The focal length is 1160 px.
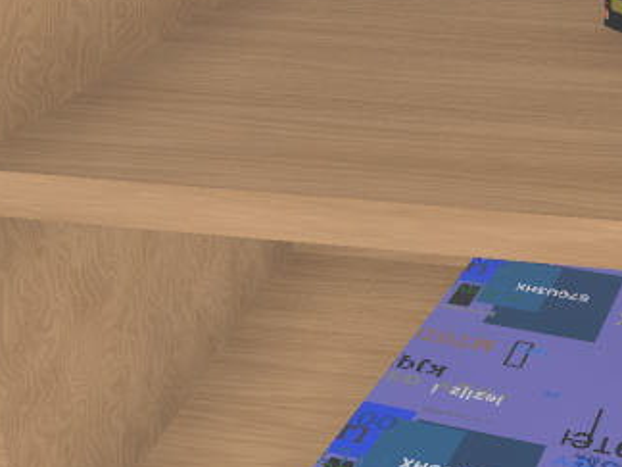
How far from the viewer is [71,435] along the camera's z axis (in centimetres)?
38.0

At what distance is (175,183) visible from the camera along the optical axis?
0.29 meters

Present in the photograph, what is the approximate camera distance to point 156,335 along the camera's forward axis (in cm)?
43.5

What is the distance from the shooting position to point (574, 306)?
459mm

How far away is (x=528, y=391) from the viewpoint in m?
0.41
